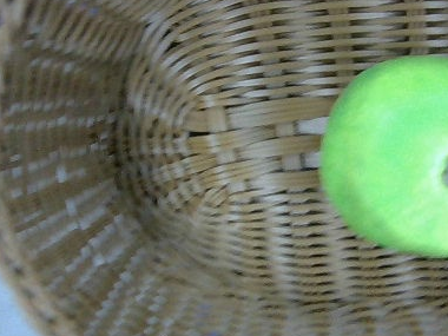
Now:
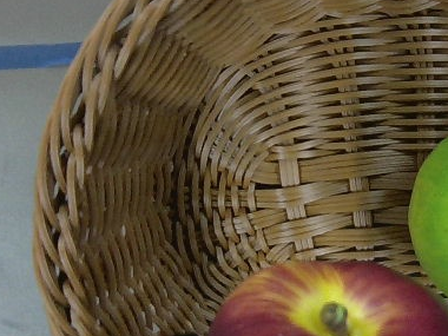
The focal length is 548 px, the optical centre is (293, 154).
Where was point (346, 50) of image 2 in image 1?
[260, 0]
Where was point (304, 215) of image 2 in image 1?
[236, 159]
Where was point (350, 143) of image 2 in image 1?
[274, 90]
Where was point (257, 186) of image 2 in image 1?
[190, 134]
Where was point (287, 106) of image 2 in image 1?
[209, 57]
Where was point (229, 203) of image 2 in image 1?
[164, 150]
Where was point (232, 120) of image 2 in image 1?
[160, 72]
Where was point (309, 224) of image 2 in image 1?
[241, 167]
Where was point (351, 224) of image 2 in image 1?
[282, 168]
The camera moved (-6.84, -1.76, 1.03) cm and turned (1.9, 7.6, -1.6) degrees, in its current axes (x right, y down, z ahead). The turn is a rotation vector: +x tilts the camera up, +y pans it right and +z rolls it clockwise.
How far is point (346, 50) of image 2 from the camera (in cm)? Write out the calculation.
Match in image 1: (260, 0)
Lens distortion: small
Corrected for the turn = (260, 0) rotated by (-1.9, -7.6, 1.6) degrees = (191, 15)
Parallax in x = 191 - 346 = -155 px
Pixels from centre = 191 - 293 = -102 px
Depth = (focal length × move right - pixels from centre × move ahead) / parallax = (548 × (-6.84) - (-102) × 1.03) / (-155) = (-3748.32 - (-105.06)) / (-155) = -3643.26 / (-155) = 23.5 cm
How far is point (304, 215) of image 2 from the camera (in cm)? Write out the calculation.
Match in image 1: (236, 159)
Lens distortion: small
Corrected for the turn = (236, 159) rotated by (-1.9, -7.6, 1.6) degrees = (161, 175)
Parallax in x = 161 - 304 = -143 px
Pixels from centre = 161 - 293 = -132 px
Depth = (focal length × move right - pixels from centre × move ahead) / parallax = (548 × (-6.84) - (-132) × 1.03) / (-143) = (-3748.32 - (-135.96)) / (-143) = -3612.36 / (-143) = 25.3 cm
